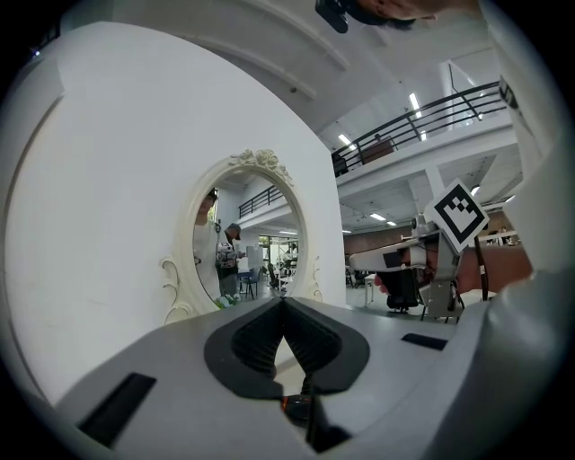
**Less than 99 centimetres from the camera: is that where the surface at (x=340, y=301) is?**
yes

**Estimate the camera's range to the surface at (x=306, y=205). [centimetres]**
66.9 centimetres

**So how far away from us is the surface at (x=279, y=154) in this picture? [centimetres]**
61.4 centimetres

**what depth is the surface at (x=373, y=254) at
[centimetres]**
14.6 centimetres

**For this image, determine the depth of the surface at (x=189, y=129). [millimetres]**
349 millimetres

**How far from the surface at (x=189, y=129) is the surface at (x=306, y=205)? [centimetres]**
59.5 centimetres

